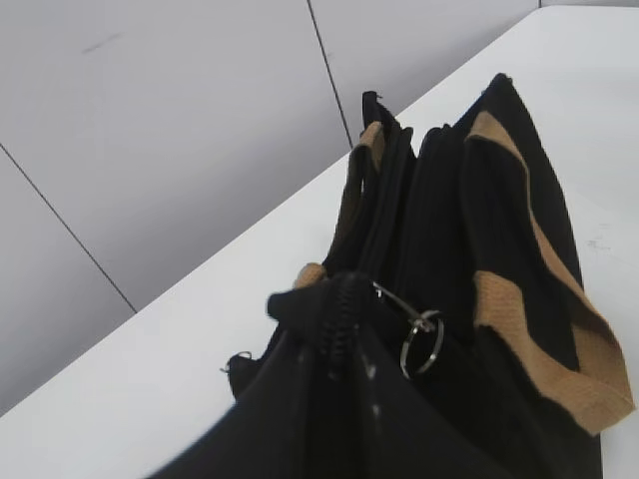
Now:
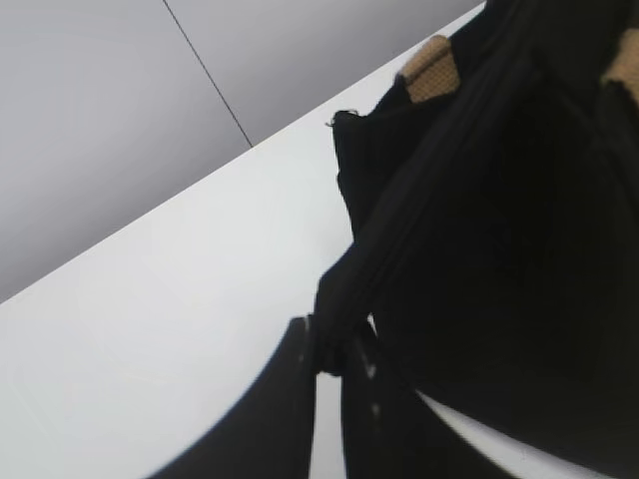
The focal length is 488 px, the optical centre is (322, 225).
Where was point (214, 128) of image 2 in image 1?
[107, 276]
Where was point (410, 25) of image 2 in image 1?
[296, 161]
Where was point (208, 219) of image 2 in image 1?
[104, 383]
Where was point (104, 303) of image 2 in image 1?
out of view
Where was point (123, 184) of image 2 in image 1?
[4, 349]
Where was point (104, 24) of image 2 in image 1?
out of view
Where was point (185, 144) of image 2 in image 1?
[75, 296]
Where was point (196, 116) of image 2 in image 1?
[86, 267]
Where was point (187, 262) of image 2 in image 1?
[82, 440]
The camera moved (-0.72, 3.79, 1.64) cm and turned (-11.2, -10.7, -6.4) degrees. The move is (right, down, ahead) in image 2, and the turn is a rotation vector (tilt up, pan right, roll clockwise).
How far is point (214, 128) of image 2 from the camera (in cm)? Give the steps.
Same point in image 1: (107, 276)
Lens distortion: small
With the camera's turn undone = (107, 276) rotated by (11.2, 10.7, 6.4) degrees = (209, 162)
Shift in y = 162 - 128 = 34 px
Pixels from centre = 162 - 225 = -63 px
Depth = (focal length * move down - pixels from centre * move ahead) / shift = (488 * 3.79 - (-63) * 1.64) / 34 = (1849.52 - (-103.32)) / 34 = 1952.84 / 34 = 57.4 cm
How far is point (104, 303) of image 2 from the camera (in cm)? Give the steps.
Same point in image 1: out of view, so can't triangulate
Depth by eye: about 44.9 cm
